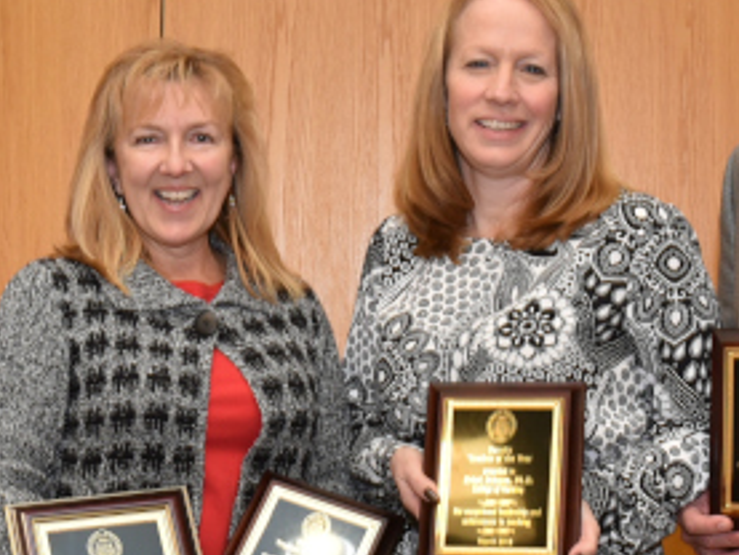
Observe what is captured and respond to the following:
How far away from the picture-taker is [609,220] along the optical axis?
2.39 m

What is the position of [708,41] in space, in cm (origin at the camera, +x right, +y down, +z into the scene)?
(95, -68, 440)

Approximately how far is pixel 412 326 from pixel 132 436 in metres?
0.49

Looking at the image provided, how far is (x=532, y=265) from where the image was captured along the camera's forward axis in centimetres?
237

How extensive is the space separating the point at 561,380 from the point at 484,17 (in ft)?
2.00

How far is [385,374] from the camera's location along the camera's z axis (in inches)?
96.1

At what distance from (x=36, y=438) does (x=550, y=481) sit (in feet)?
2.50

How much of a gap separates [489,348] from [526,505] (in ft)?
0.85

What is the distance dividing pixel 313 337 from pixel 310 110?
6.37 feet

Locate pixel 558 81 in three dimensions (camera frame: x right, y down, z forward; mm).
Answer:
(302, -322, 2481)

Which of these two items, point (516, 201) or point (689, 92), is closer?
point (516, 201)

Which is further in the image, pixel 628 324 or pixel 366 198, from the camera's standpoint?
pixel 366 198

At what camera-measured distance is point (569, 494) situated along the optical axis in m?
2.21

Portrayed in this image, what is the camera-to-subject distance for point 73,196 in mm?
2402

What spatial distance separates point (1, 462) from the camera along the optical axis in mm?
2148

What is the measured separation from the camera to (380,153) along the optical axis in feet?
14.3

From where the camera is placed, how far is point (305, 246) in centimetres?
438

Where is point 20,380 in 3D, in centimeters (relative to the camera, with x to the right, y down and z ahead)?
(-53, 16, 217)

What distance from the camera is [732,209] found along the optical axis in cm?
288

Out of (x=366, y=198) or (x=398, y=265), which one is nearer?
(x=398, y=265)

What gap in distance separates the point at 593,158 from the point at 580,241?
161 mm
